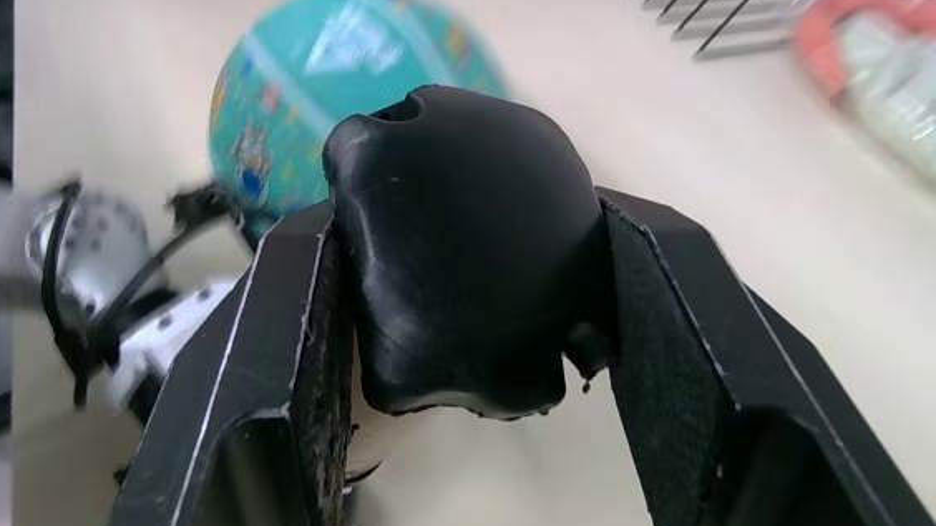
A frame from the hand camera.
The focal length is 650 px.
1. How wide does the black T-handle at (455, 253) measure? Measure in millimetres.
Around 34 millimetres, I'd say.
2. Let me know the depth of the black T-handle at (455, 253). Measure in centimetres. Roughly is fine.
It's 8 centimetres away.
